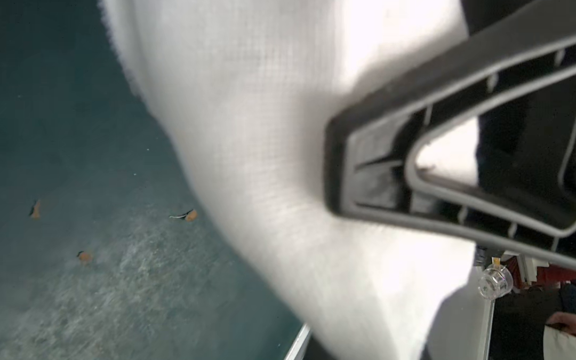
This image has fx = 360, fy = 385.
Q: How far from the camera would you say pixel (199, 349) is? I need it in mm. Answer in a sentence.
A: The range from the camera to pixel (199, 349) is 269 mm.
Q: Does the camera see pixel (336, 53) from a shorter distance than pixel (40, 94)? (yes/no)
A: Yes
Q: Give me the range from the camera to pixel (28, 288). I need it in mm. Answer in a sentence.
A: From the viewpoint of this photo, pixel (28, 288) is 202 mm away.
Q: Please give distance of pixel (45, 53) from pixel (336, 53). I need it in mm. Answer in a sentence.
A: Pixel (45, 53) and pixel (336, 53) are 203 mm apart.
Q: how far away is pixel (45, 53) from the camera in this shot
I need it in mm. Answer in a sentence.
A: Pixel (45, 53) appears at a camera distance of 201 mm.
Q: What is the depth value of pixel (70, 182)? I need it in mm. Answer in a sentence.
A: The range from the camera to pixel (70, 182) is 212 mm.
